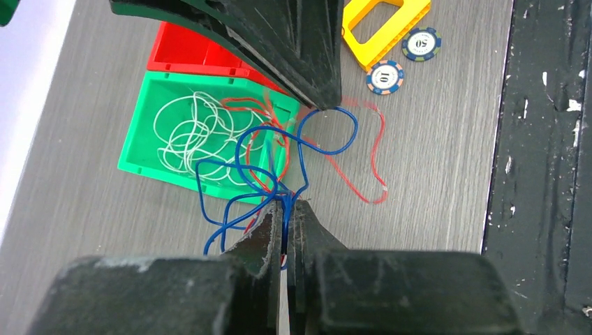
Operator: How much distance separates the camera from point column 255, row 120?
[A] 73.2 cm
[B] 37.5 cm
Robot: [B]
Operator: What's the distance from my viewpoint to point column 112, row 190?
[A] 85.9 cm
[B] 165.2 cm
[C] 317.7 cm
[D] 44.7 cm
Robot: [D]
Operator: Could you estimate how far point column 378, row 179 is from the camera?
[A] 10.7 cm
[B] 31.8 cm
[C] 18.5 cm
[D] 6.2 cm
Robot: [B]
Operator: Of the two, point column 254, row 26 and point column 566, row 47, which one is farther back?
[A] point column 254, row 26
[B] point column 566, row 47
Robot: [B]
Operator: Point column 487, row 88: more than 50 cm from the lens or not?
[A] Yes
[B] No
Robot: [B]
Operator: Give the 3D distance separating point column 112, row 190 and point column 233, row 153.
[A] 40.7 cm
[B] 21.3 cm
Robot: [B]
